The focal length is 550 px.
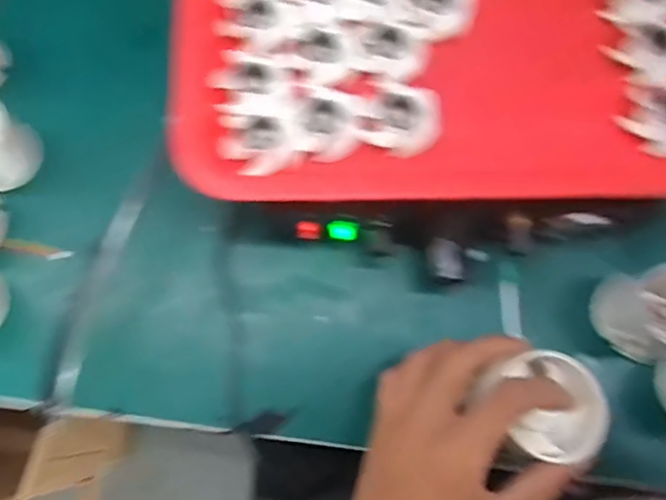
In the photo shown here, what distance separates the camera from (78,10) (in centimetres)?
42.2

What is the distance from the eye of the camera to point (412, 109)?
1.061ft

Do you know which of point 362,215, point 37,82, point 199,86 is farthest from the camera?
point 37,82

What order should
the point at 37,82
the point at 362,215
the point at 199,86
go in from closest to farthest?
the point at 199,86
the point at 362,215
the point at 37,82

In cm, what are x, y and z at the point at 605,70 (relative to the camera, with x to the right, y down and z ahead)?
(16.8, -11.3, 35.2)

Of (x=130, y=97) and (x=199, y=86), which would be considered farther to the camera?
(x=130, y=97)

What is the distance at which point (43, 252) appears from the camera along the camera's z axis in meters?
0.363

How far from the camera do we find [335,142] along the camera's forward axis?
0.319 metres

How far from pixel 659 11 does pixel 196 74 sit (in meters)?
0.284

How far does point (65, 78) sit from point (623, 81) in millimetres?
397

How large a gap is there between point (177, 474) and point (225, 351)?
75.3cm

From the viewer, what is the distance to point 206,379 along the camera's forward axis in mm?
362

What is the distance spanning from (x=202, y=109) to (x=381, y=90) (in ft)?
0.351

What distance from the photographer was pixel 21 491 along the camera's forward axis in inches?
23.98

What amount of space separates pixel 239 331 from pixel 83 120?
20.7 cm

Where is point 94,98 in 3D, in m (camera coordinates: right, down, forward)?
(-0.191, -0.121, 0.412)

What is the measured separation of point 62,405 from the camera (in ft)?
1.138

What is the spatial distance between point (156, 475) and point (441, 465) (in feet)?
2.893

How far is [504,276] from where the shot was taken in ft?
1.218

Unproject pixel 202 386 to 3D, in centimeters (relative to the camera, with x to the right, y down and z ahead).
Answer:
(-8.8, 9.0, 36.1)

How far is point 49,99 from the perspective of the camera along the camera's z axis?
1.318ft

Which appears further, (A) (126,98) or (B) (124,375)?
(A) (126,98)
